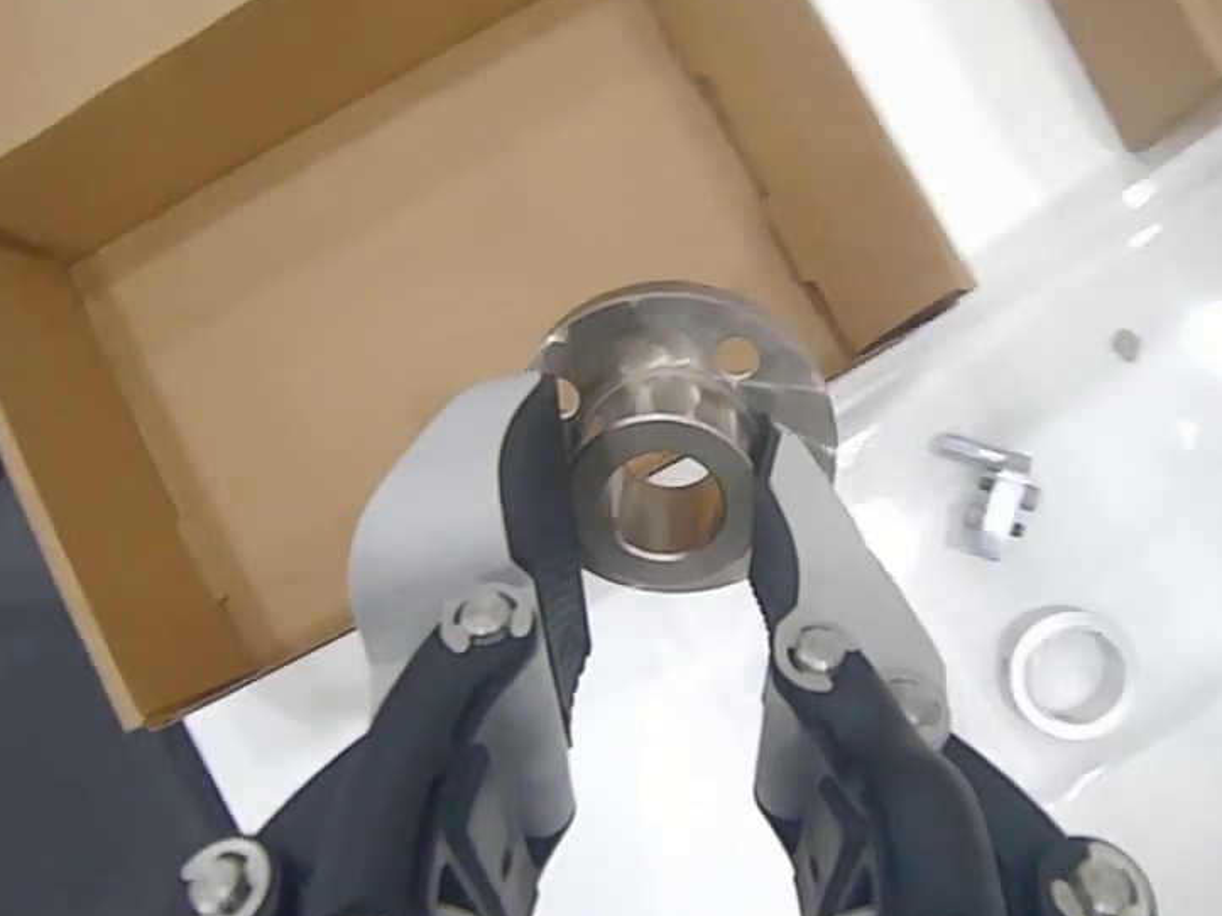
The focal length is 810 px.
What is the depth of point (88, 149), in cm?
31.1
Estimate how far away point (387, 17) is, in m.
0.32
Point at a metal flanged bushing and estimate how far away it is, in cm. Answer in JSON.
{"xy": [670, 377], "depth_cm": 13.3}
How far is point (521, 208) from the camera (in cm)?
34.0
